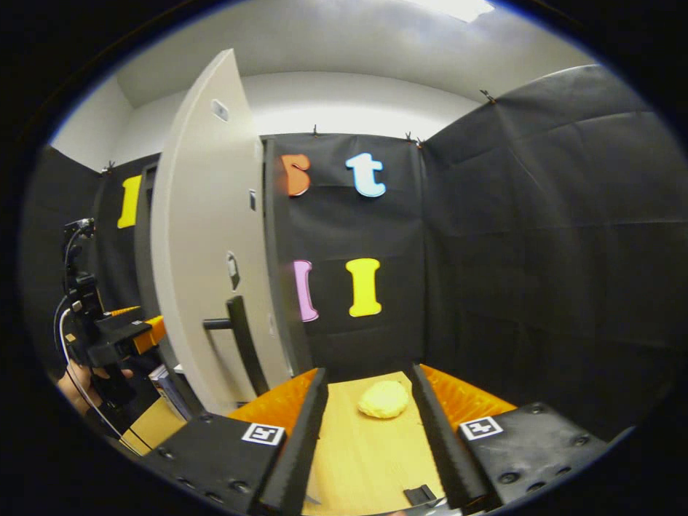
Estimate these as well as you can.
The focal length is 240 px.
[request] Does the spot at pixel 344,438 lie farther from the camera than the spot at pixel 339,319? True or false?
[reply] False
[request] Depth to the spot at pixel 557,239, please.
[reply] About 40.1 cm
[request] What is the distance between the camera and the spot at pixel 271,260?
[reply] About 42.3 cm
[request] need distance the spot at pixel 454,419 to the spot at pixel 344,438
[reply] About 67.4 cm
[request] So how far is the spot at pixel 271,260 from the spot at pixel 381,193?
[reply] About 74.6 cm
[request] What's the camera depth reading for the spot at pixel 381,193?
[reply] About 101.5 cm
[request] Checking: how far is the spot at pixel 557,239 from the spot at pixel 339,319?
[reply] About 89.3 cm
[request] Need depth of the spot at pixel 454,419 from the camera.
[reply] About 6.7 cm
